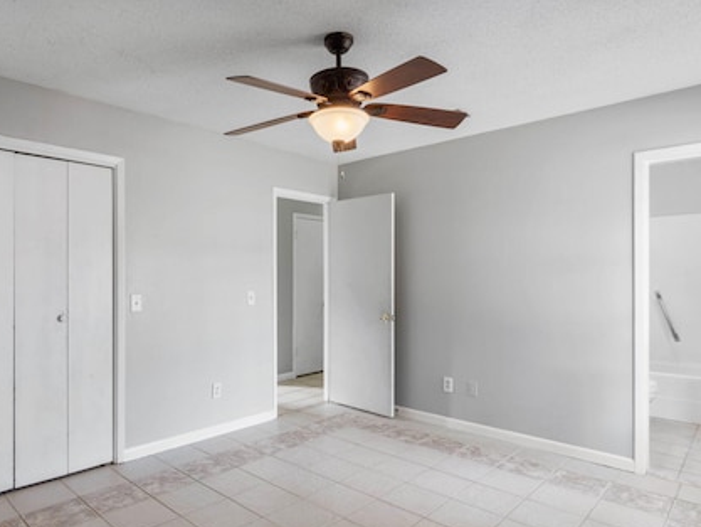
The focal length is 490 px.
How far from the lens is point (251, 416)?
13.3ft

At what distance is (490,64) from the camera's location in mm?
2809

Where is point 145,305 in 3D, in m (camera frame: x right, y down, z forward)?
(-1.48, 0.30, 3.34)

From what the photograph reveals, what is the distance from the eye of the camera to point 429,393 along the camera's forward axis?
436cm

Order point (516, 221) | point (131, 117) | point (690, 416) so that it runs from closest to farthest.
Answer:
point (131, 117) → point (516, 221) → point (690, 416)

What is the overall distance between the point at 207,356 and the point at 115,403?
79 centimetres

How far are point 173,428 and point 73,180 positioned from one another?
6.28 ft

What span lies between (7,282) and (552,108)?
3.73 m

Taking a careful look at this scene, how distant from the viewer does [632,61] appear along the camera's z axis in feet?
9.33

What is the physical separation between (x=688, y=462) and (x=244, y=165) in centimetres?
396

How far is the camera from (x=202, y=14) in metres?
2.13

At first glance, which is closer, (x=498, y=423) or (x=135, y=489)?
(x=135, y=489)

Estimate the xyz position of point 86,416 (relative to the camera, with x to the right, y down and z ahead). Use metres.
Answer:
(-1.77, 1.03, 3.04)

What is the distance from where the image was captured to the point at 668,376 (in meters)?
4.86

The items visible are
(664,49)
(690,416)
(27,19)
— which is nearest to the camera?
(27,19)

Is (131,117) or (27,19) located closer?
(27,19)

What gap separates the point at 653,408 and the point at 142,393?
4.61m

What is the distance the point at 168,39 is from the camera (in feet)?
7.69

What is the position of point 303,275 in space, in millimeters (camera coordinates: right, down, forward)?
(-625, 157, 6166)

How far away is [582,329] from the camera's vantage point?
11.9ft

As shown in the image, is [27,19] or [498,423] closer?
[27,19]

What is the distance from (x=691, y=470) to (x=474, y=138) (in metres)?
2.79

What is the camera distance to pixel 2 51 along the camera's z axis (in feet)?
7.81
